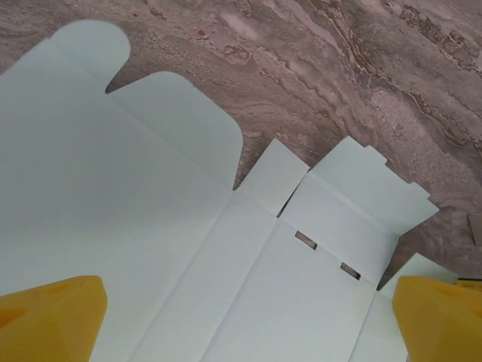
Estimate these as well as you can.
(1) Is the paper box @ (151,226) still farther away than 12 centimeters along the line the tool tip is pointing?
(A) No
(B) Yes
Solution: (A) No
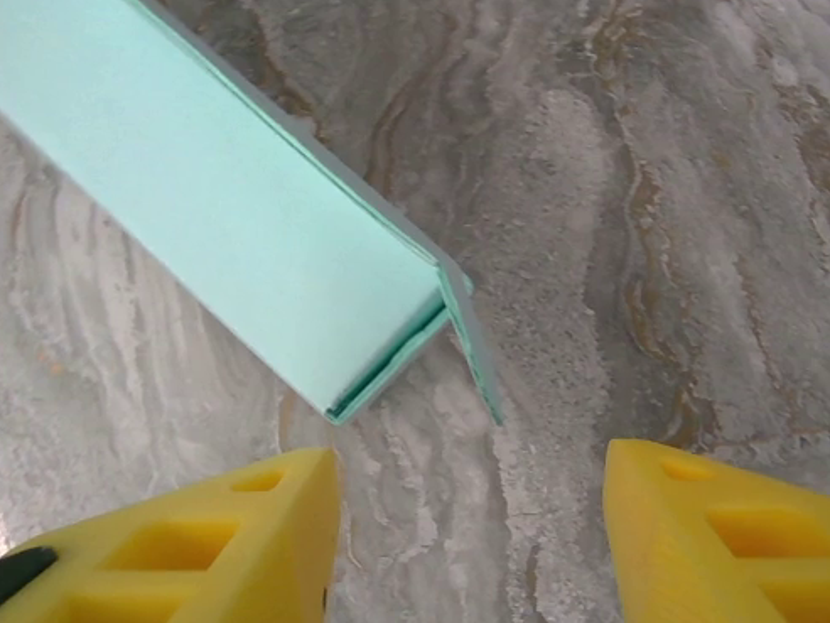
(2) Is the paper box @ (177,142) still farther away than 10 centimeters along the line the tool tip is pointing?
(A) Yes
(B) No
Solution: (B) No
